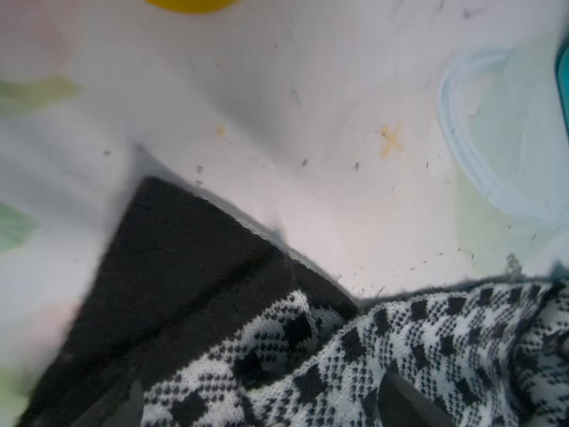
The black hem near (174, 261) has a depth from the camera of 0.14 meters.
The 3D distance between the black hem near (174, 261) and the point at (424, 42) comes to 0.20 meters.
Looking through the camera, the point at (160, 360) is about 0.15 meters away.
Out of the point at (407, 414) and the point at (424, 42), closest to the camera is the point at (407, 414).
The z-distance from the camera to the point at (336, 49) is 0.16 meters.
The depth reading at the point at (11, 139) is 0.11 meters.
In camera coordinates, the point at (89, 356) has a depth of 0.13 meters.
